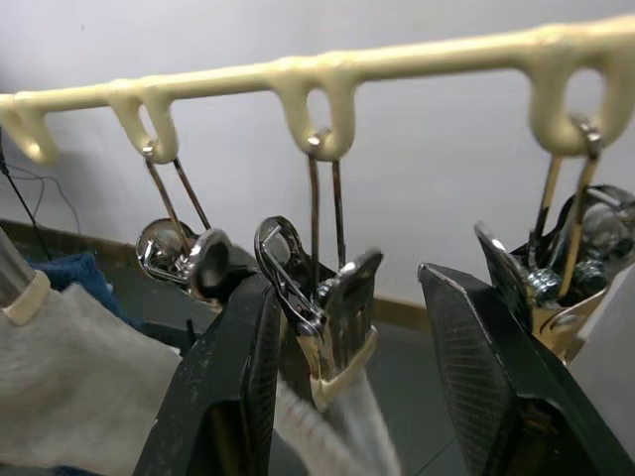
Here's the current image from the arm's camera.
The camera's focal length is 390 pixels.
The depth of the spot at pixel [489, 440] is 6.4 cm.
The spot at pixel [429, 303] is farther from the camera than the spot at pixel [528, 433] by 3.9 cm.
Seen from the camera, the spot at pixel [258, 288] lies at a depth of 8.3 cm.
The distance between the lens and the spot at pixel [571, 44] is 6.8 cm.
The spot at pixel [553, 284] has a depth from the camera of 8.7 cm.
